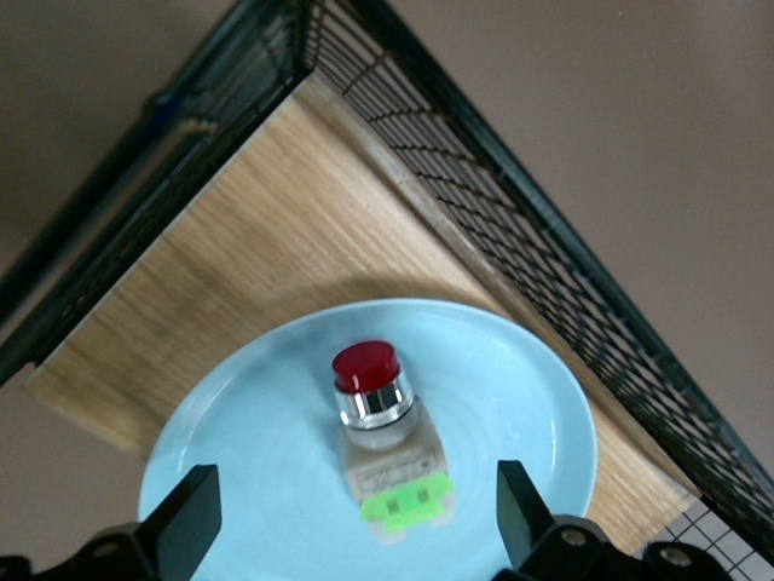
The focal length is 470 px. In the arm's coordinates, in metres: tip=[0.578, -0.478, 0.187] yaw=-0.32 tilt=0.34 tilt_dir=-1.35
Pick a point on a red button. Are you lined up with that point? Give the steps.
Red button: at (381, 443)
Going straight down, the gripper lands at: (360, 470)
Error right in the picture ≈ 0.008 m
Error up in the picture ≈ 0.008 m
Picture right, in the arm's axes = (cos(yaw), sin(yaw)) = (cos(-0.32), sin(-0.32)) = (0.949, -0.315)
Picture up, in the arm's axes = (-sin(yaw), cos(yaw)) = (0.315, 0.949)
Move = error right × picture right + error up × picture up = 0.008 × (0.949, -0.315) + 0.008 × (0.315, 0.949) = (0.010, 0.005) m
New position = tip + move = (0.578, -0.478) + (0.010, 0.005) = (0.588, -0.473) m
Length of the move = √(0.010² + 0.005²) = 0.011 m
Lined up (within 0.02 m)? 0.011 < 0.02, so yes
